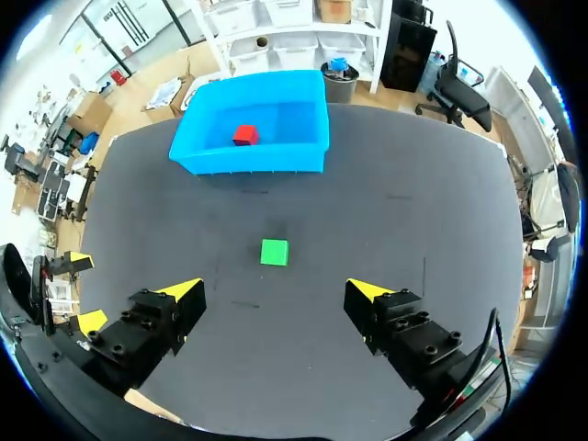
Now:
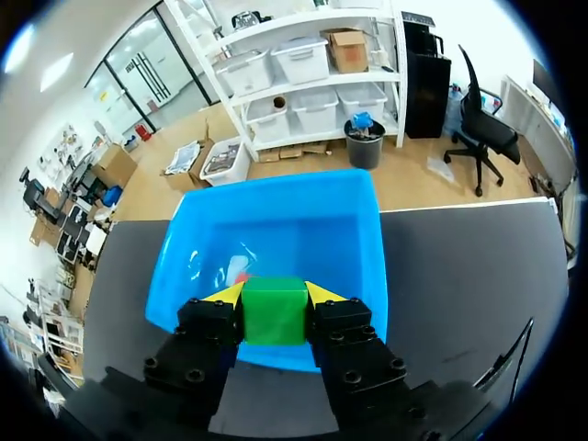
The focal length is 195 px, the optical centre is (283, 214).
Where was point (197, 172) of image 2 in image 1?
[178, 104]
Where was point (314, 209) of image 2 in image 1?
[285, 96]
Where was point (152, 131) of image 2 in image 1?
[128, 75]
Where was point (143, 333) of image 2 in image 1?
[145, 205]
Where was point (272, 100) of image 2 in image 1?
[255, 40]
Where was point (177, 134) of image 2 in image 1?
[154, 75]
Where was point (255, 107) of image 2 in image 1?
[238, 46]
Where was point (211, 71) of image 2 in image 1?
[200, 13]
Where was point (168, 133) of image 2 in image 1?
[144, 75]
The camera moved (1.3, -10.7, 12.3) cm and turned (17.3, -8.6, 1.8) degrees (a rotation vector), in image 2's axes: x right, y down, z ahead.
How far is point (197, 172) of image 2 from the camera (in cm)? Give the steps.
Same point in image 1: (178, 104)
Lens distortion: too large to triangulate
Depth: about 133.9 cm
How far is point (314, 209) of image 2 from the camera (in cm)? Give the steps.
Same point in image 1: (285, 96)
Lens distortion: too large to triangulate
Depth: about 22.2 cm
